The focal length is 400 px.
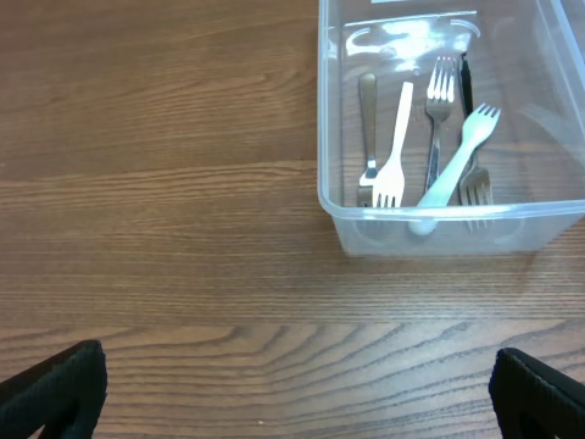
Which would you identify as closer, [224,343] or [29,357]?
[224,343]

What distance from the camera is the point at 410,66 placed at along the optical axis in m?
0.42

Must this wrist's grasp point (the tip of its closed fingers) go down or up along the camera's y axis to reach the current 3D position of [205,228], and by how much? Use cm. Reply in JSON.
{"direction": "up", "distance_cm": 2.6}

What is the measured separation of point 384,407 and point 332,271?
0.361 feet

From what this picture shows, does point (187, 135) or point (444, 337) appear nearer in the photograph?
point (444, 337)

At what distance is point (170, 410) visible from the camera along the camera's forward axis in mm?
303

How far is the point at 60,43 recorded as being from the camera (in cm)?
54.2

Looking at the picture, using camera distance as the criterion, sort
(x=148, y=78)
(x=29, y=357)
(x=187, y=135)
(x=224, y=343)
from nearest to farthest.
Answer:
(x=224, y=343) < (x=29, y=357) < (x=187, y=135) < (x=148, y=78)

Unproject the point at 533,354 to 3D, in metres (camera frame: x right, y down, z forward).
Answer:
(0.174, 0.097, 0.279)

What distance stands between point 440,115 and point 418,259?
0.507ft

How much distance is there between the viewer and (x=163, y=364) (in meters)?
0.32

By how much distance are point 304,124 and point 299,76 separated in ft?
0.23

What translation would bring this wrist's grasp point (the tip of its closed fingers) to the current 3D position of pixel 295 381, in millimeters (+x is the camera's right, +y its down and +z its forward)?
(1, 88, 203)

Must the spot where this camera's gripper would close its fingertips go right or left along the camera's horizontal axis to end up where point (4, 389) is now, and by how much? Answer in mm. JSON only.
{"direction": "left", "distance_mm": 51}

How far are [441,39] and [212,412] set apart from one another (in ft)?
1.42

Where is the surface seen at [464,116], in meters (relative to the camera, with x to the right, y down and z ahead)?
(0.168, -0.100, 0.381)

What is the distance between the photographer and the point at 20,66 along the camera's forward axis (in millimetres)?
531

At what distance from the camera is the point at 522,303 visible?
0.972 feet

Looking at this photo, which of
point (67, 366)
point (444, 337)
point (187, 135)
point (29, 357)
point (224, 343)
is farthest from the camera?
point (187, 135)

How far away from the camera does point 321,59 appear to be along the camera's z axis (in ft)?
1.00

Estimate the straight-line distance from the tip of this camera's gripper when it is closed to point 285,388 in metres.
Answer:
0.22

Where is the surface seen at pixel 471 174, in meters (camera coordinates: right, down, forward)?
(0.158, -0.039, 0.347)

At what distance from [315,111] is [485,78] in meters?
0.18

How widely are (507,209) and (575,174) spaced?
160 millimetres

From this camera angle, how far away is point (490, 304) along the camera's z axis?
0.30 meters

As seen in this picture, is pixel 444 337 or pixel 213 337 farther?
pixel 213 337

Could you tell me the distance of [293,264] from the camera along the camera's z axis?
13.41 inches
